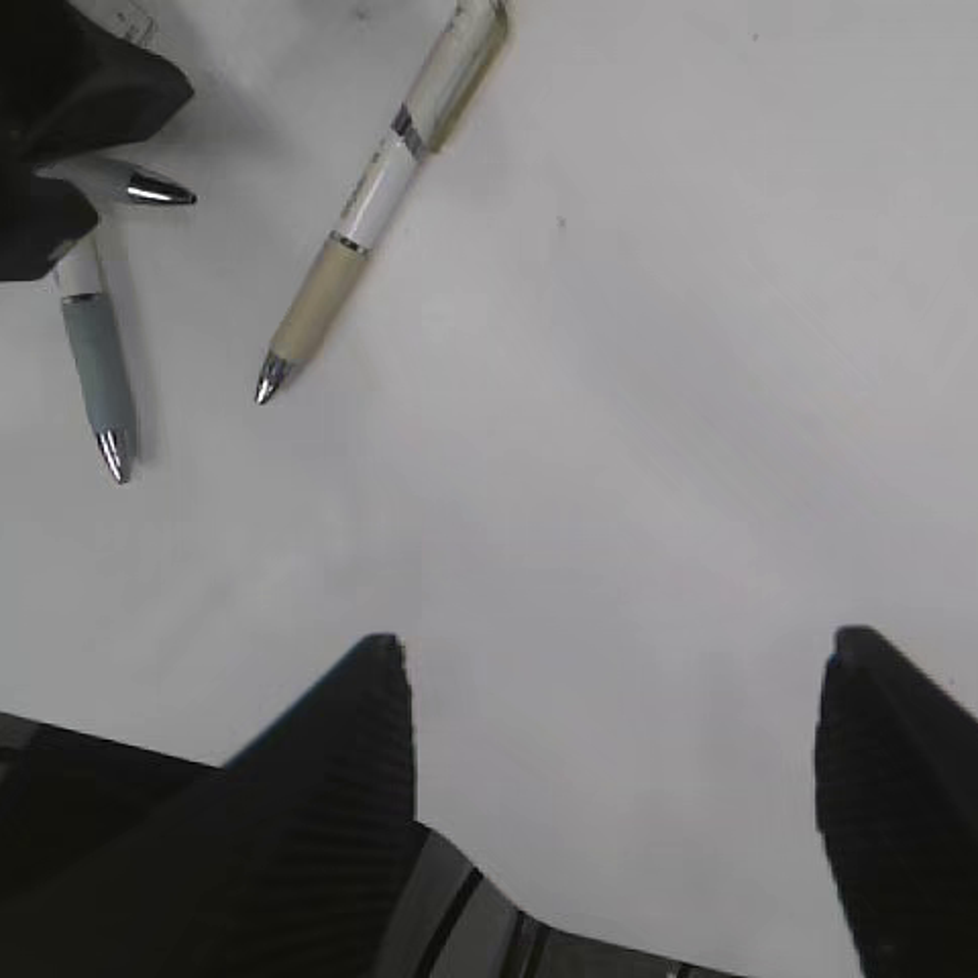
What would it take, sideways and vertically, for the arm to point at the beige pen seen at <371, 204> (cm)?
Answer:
Left 6.5 cm, up 1.9 cm
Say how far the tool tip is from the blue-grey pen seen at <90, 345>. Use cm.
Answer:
23.6 cm
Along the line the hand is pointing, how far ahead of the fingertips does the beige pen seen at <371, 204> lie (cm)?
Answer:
19.2 cm
